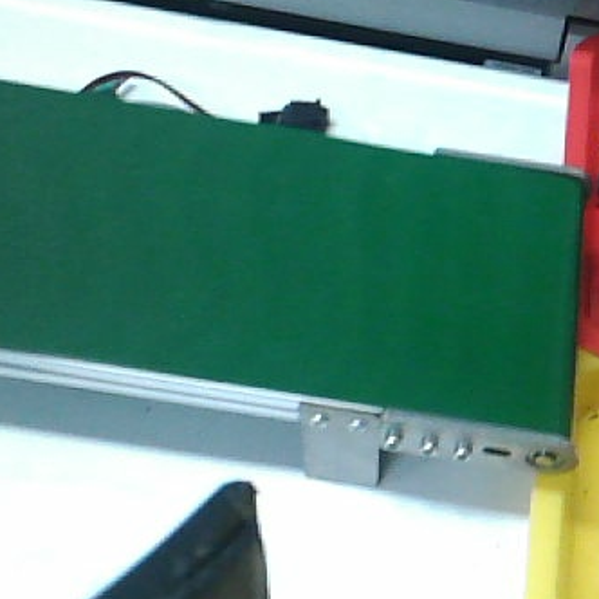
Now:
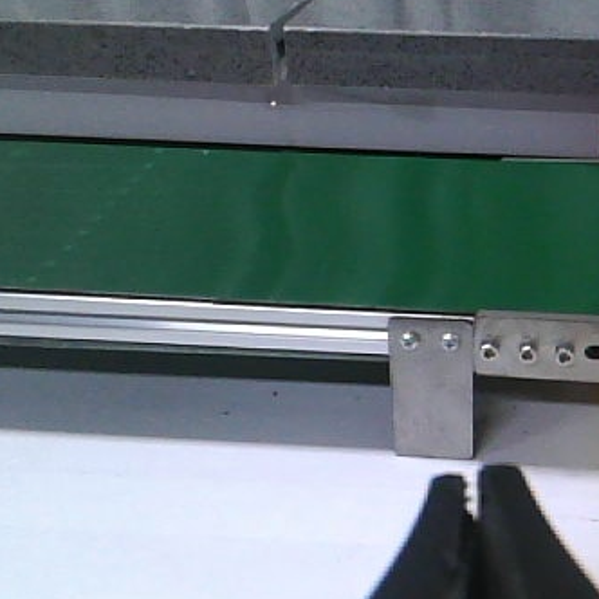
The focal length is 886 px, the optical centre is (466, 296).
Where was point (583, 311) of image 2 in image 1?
[484, 418]
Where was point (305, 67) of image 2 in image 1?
out of view
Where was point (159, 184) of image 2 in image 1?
[70, 158]
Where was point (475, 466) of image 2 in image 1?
[376, 500]
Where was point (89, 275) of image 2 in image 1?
out of view
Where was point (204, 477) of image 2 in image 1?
[125, 494]
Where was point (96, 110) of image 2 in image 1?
out of view
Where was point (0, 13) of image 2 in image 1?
out of view
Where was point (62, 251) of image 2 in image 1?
out of view
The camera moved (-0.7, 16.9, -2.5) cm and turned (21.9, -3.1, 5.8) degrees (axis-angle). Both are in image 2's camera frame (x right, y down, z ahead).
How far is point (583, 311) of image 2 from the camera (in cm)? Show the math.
Same point in image 1: (484, 418)
Lens distortion: small
Without the rotation = (484, 418) rotated by (-21.9, 3.1, -5.8) degrees = (572, 797)
Disparity in y = 797 − 311 = 486 px
Pixels from centre = 797 − 296 = 501 px
Depth = (focal length × move down − pixels from centre × move ahead) / disparity = (886 × 16.9 − 501 × (-2.5)) / 486 = (14973.4 − (-1252.5)) / 486 = 16225.9 / 486 = 33.4 cm
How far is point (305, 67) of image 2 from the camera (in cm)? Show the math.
Same point in image 1: out of view, so can't triangulate
Depth by eye ≈ 60.5 cm
